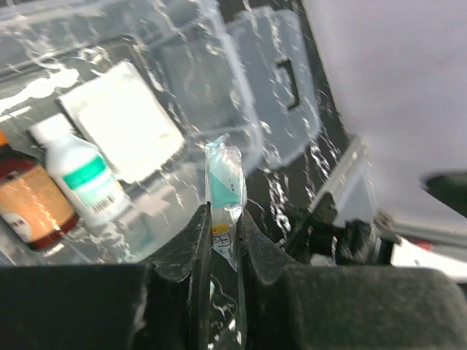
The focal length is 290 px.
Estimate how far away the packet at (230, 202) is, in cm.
14.1
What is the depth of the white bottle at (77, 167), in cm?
23.7
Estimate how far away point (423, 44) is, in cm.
48.1
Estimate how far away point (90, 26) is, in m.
0.276
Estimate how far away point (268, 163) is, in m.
0.463
